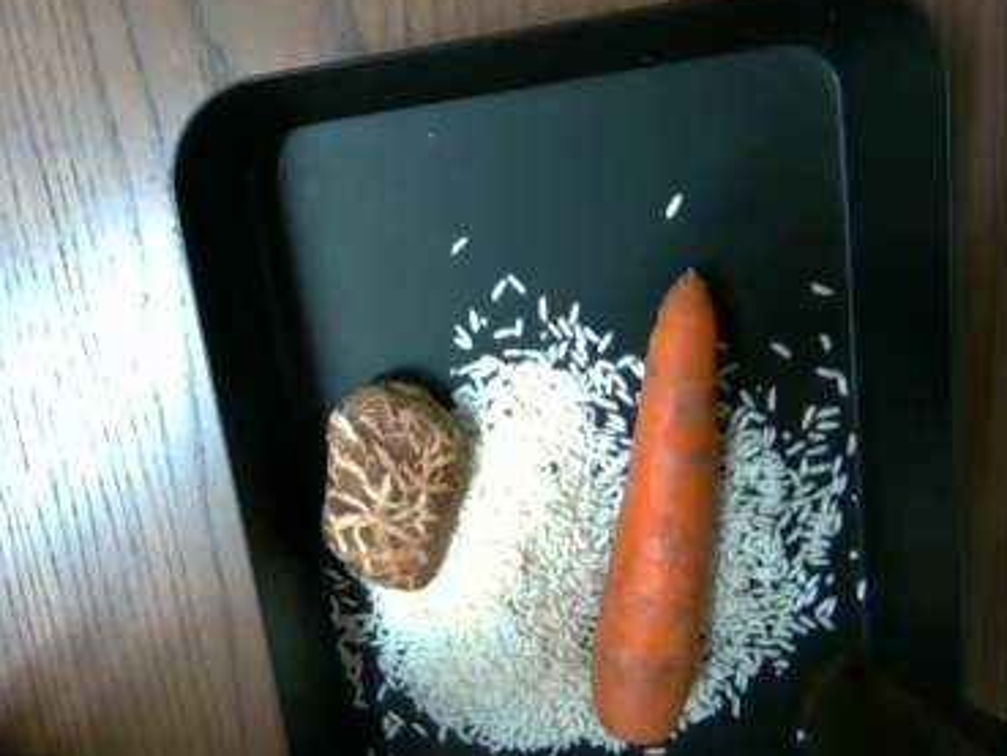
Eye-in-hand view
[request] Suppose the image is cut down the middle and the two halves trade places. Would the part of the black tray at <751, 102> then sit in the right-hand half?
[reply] No
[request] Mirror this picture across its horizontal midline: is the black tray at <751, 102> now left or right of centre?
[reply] Right
